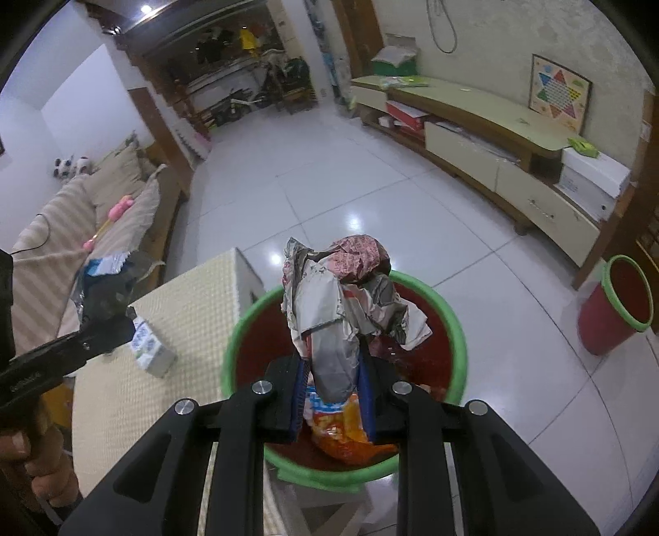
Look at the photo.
Where in the image do you see a low TV cabinet, and how far from the camera (in inches)? (494, 136), 27.0 inches
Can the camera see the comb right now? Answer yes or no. No
